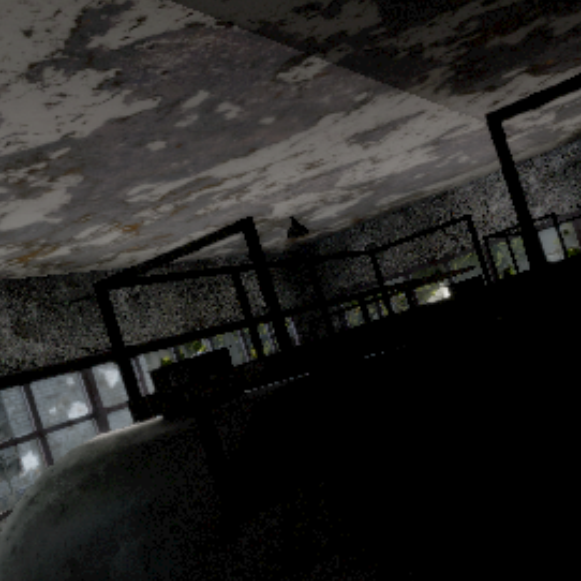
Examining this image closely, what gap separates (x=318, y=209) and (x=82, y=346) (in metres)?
6.06

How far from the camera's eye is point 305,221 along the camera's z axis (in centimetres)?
1792

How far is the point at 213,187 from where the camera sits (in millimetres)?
11849

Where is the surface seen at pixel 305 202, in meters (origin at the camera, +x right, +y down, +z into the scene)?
(0.43, -1.94, 15.39)

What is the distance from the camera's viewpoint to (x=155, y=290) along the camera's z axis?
57.5 ft

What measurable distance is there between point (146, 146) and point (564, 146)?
12860 mm

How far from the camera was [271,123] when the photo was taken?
9.33 metres

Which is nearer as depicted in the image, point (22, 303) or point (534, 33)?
point (534, 33)

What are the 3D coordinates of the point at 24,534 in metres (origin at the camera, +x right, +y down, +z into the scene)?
(-2.07, 1.97, 5.86)

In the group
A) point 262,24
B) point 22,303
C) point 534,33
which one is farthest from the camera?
point 22,303

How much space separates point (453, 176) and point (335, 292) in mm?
6120

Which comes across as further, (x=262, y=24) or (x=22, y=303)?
(x=22, y=303)

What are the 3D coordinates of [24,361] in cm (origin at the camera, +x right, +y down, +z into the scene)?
(-500, 139, 1424)

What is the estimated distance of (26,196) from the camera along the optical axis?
9627 mm

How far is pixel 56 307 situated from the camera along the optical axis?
49.8 ft

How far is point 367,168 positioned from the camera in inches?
540

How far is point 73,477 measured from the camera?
241 inches

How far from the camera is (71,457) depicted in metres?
6.57

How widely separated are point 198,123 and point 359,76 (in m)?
2.03

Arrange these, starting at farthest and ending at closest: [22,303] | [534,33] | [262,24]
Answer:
[22,303], [534,33], [262,24]

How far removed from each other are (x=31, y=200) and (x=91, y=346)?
623cm

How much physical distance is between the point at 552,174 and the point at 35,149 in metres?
14.1
